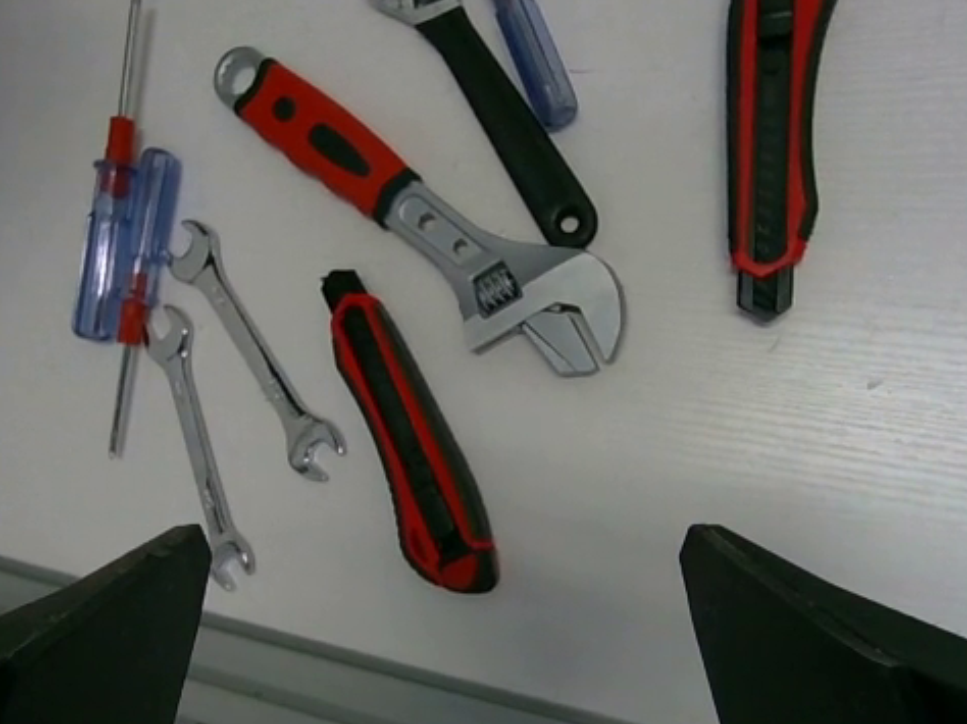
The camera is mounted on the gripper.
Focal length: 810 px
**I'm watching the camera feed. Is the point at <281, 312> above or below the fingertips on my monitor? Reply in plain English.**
The point at <281, 312> appears above the fingertips in the shot.

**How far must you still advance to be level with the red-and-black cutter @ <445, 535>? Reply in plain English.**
In the pointing direction, the distance still to close between the jaws and the red-and-black cutter @ <445, 535> is 108 mm.

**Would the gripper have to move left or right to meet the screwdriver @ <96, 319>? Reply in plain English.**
Compared with the jaws, the screwdriver @ <96, 319> is off to the left.

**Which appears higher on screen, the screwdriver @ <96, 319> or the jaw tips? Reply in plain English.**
In the photo, the screwdriver @ <96, 319> appears higher than the jaw tips.

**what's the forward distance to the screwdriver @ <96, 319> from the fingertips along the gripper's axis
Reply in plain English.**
The fingertips would come level with the screwdriver @ <96, 319> after a forward move of 243 mm.

